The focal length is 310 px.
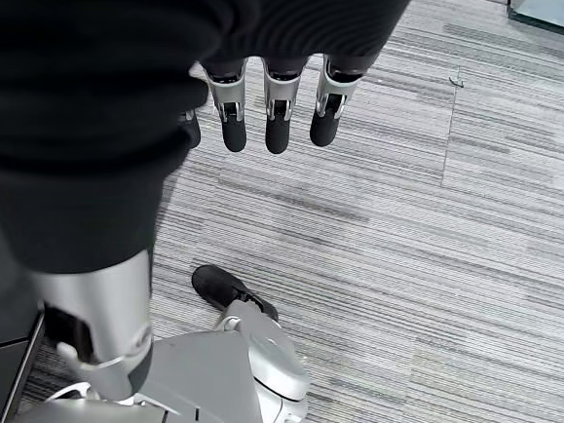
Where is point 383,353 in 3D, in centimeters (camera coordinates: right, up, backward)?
(18.1, -25.6, -57.0)

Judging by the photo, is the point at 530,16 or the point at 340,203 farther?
the point at 530,16

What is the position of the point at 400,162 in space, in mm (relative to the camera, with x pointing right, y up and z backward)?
(242, 101, -664)

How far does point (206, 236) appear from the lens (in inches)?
23.86

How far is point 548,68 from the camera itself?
0.737 meters

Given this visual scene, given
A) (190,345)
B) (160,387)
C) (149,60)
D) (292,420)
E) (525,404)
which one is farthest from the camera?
(525,404)

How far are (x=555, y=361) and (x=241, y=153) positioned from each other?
2.299 ft

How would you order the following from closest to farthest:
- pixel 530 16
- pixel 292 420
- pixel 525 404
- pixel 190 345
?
pixel 190 345
pixel 292 420
pixel 525 404
pixel 530 16

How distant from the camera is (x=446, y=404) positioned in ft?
1.823

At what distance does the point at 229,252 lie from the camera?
0.601m

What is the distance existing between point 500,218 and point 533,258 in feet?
0.305

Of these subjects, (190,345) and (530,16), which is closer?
(190,345)

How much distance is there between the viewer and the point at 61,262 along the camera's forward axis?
2.43 inches

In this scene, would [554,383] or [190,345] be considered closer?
[190,345]

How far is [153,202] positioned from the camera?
0.068m

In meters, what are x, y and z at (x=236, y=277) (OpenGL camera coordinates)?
(-0.090, -0.127, -0.587)

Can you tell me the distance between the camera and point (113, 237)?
0.065m

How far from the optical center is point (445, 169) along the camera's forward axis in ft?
2.181

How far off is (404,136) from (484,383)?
1.583 feet

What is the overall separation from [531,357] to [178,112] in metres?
0.753

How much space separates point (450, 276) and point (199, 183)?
0.522 m

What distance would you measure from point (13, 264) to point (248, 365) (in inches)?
9.95

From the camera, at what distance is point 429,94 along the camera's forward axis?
2.317 ft
